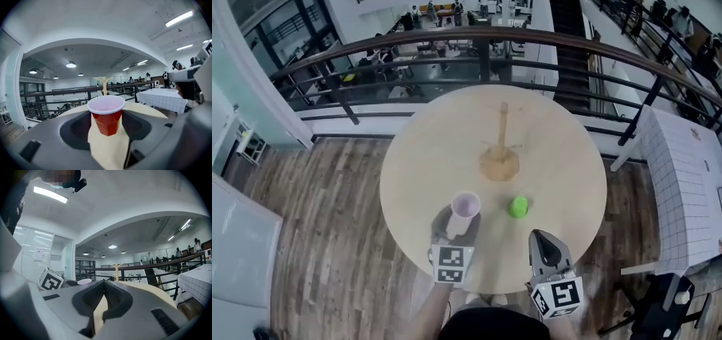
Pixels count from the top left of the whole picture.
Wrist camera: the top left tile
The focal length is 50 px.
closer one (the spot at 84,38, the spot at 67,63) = the spot at 84,38
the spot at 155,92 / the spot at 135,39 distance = 2.1 meters
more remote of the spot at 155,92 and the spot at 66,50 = the spot at 66,50
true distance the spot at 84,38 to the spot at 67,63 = 1.8 meters
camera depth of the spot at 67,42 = 0.9 meters
